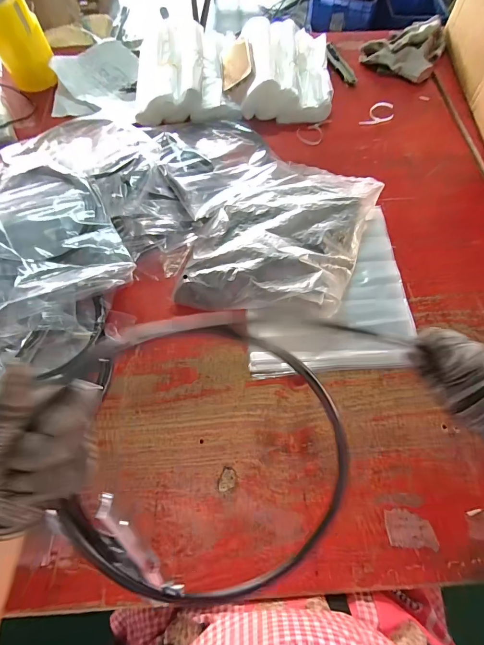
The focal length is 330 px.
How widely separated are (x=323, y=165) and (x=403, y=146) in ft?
0.605

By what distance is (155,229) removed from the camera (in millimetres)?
583

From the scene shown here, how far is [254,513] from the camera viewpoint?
0.434m

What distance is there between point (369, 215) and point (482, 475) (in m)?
0.455

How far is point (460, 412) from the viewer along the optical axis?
0.326 meters

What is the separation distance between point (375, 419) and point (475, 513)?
158 mm

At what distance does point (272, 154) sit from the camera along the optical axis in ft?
2.242

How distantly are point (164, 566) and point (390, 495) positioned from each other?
302 mm

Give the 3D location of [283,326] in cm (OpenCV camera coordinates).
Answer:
(6.8, 0.7, 55.0)

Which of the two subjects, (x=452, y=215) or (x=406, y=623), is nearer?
(x=406, y=623)

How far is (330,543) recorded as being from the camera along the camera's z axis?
422mm

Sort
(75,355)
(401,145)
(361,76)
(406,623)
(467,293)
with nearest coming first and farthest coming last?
(406,623), (75,355), (467,293), (401,145), (361,76)

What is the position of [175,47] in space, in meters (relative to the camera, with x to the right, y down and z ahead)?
(-0.157, -0.655, 0.789)

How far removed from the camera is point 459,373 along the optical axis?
0.323 metres

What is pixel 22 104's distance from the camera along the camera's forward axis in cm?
80.0

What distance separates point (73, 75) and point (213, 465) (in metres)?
0.911

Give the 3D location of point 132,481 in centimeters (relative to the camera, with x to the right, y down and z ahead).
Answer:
(-14.9, 21.6, 45.1)

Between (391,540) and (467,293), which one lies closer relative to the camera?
(391,540)

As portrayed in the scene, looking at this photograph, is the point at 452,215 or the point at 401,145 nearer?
the point at 452,215

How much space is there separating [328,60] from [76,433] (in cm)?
94.6

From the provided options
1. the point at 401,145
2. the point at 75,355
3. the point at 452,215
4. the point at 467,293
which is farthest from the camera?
the point at 401,145

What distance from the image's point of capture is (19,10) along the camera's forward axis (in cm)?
67.0

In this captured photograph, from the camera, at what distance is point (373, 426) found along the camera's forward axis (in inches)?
18.79
